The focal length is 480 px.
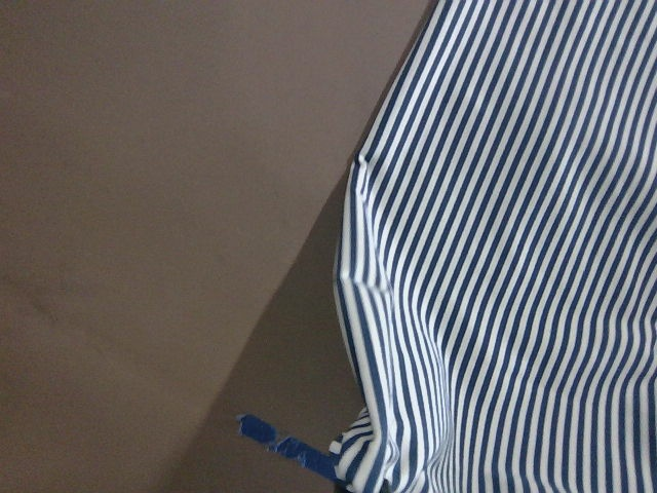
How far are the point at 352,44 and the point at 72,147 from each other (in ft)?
0.461

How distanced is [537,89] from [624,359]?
153 mm

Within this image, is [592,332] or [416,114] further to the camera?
[592,332]

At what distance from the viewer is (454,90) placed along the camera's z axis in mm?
238

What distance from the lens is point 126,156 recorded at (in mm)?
224

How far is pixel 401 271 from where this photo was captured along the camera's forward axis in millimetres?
233

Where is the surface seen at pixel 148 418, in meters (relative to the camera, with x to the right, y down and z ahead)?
(-0.086, 0.081, 0.228)

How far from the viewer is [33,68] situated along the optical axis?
220 mm

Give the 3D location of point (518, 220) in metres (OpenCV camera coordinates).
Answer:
(0.099, -0.015, 0.250)

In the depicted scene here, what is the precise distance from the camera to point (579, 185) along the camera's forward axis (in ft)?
0.830

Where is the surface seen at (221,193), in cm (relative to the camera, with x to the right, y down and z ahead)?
(-5.1, -2.7, 22.7)

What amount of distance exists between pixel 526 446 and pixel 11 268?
270 millimetres

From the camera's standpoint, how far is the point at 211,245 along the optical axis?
228 mm

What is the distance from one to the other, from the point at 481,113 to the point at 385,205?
0.070 m

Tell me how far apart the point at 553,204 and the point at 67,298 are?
0.812 ft

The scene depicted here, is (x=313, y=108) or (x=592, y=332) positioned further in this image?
(x=592, y=332)

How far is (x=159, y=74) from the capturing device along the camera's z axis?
0.734ft

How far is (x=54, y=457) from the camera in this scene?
0.225m

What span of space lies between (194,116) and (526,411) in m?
0.226

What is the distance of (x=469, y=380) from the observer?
0.245m
